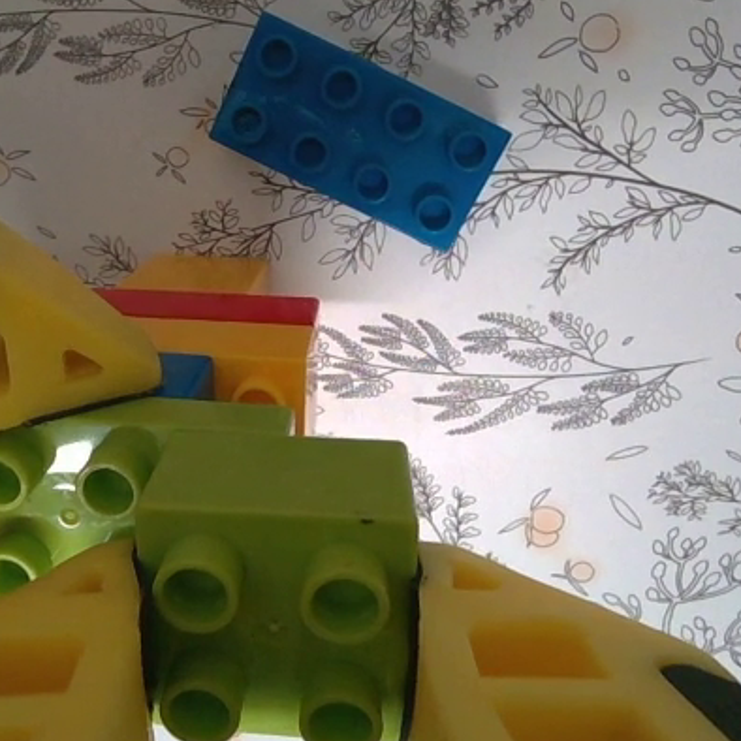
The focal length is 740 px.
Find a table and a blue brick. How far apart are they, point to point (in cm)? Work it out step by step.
Table: pixel (713, 230), depth ≈ 18.4 cm
Blue brick: pixel (358, 128), depth ≈ 16.9 cm
Difference across the image ≈ 9.5 cm
Depth difference = 18.4 - 16.9 = 1.5 cm
Straight-line distance = √(difference across the image² + depth difference²) = √(9.5² + 1.5²) = 9.6 cm
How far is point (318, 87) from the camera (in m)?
0.168
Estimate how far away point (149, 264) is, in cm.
19.6
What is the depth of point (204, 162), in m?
0.195
